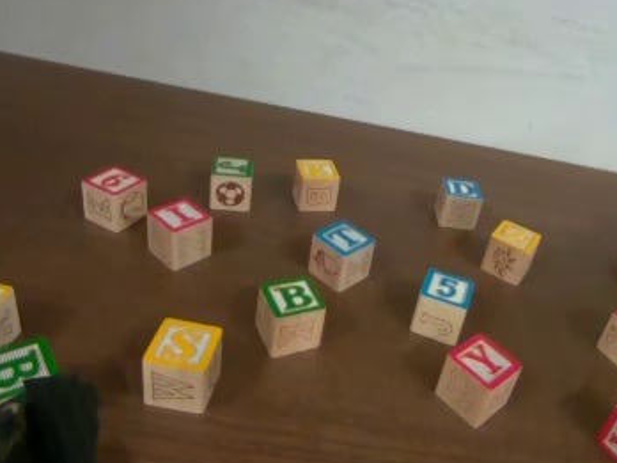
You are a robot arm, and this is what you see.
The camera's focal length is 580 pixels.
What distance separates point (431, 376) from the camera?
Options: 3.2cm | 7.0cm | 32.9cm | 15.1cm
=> 32.9cm
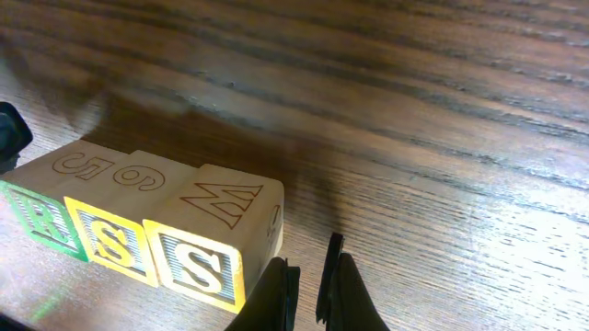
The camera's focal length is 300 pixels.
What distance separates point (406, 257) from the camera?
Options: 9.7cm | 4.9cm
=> 9.7cm
